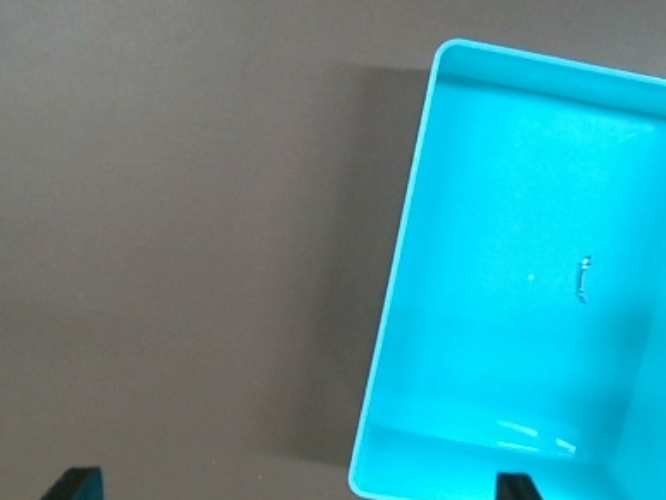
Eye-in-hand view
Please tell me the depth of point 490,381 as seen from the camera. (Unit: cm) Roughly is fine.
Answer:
56
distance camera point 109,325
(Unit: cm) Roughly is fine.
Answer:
57
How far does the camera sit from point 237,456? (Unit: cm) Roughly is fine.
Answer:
58
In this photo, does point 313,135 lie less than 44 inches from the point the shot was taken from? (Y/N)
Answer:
Y
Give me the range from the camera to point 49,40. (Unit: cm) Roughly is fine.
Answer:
53
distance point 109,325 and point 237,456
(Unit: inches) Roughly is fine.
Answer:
6
